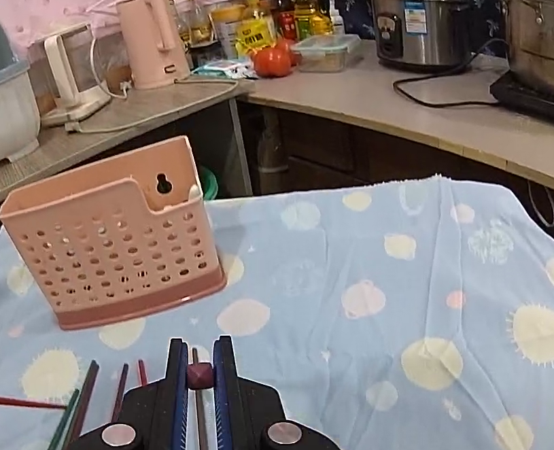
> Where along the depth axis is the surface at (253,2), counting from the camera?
About 104.1 centimeters
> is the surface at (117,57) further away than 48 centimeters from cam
Yes
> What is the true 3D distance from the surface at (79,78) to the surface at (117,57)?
About 21.3 centimeters
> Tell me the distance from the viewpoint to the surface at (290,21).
About 114.5 centimeters
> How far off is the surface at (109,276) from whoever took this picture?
About 37.1 centimeters
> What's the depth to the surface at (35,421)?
About 29.1 centimeters
